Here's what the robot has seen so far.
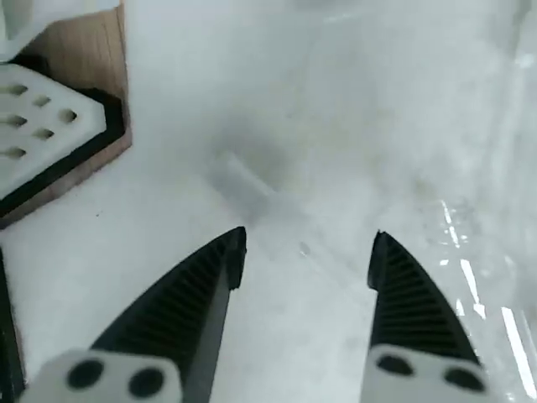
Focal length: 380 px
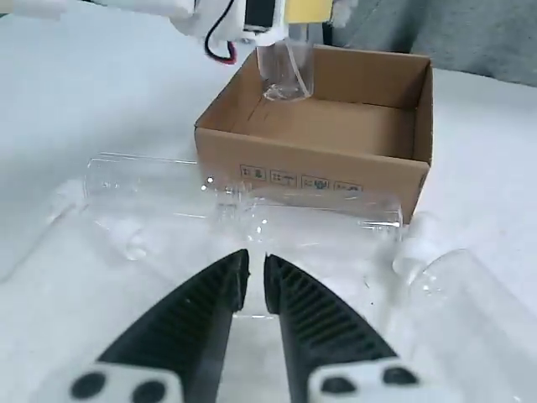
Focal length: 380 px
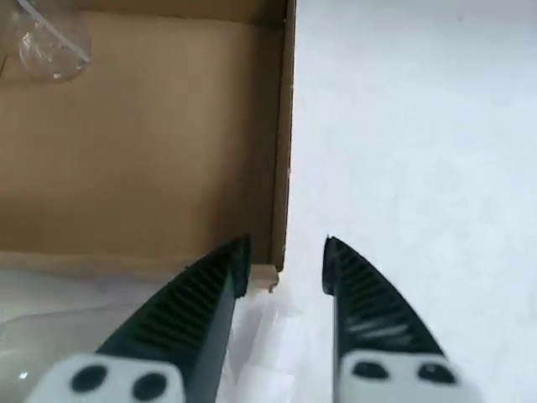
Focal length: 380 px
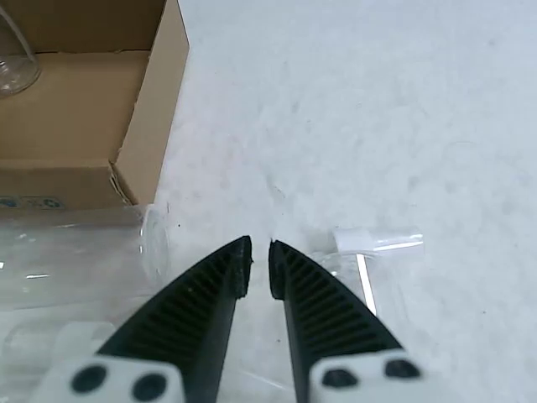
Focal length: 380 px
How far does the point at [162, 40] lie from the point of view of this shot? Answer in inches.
about 9.4 in

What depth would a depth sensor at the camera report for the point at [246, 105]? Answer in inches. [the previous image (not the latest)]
about 9.0 in

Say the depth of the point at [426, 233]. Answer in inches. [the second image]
about 10.2 in

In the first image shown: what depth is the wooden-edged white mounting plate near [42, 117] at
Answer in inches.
about 5.3 in

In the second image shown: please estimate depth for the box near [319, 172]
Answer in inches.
about 10.9 in

